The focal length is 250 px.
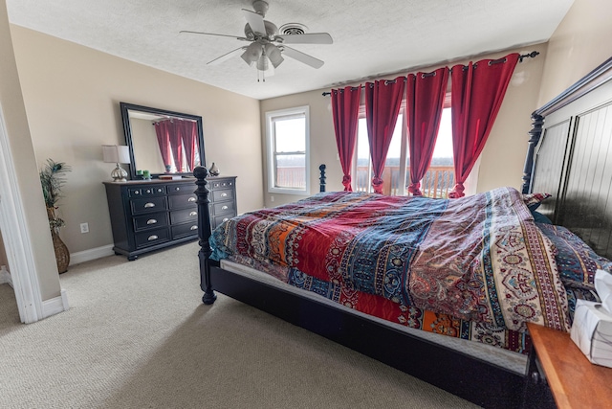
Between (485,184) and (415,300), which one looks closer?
(415,300)

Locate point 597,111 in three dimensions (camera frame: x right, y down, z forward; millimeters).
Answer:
(1542, -491, 1299)

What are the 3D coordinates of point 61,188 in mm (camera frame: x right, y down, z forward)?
(-2782, -185, 2793)

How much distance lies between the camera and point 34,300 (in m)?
1.87

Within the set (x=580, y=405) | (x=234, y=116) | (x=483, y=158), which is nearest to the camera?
(x=580, y=405)

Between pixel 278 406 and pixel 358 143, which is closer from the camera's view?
pixel 278 406

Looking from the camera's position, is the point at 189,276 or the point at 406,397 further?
the point at 189,276

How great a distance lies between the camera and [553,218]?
1748mm

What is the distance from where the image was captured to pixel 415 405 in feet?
4.02

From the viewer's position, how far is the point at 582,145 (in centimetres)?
142

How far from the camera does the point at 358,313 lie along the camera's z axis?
1386 millimetres

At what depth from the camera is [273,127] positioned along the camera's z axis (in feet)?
17.1

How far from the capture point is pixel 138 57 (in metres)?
3.15

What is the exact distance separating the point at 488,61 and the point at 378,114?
4.64 ft

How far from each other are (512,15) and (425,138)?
4.87 ft

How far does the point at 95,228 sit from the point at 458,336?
3.91 meters

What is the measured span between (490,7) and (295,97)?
3157mm

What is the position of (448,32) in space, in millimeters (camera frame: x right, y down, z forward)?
(1497, -1802, 2568)

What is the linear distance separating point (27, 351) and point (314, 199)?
2419mm

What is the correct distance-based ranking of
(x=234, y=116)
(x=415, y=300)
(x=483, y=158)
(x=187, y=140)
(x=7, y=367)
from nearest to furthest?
1. (x=415, y=300)
2. (x=7, y=367)
3. (x=483, y=158)
4. (x=187, y=140)
5. (x=234, y=116)

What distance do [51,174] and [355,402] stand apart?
355cm

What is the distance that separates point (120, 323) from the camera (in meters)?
1.87

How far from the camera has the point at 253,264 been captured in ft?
5.85
